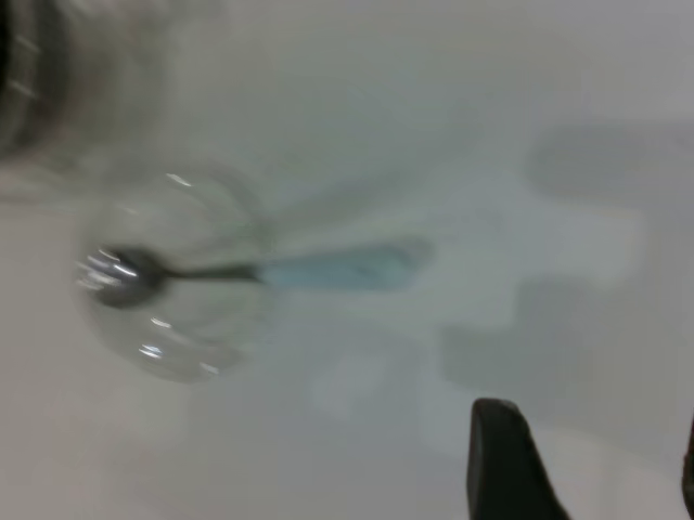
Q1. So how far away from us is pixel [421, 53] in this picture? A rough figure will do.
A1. Approximately 26 cm.

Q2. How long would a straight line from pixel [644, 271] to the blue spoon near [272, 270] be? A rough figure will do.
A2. Approximately 15 cm.

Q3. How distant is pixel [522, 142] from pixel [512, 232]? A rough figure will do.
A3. Approximately 3 cm.

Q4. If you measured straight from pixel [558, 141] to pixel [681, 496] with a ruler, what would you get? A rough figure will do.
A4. Approximately 14 cm.

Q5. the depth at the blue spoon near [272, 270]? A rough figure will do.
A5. Approximately 28 cm.

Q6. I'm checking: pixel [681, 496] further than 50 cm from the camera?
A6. No.

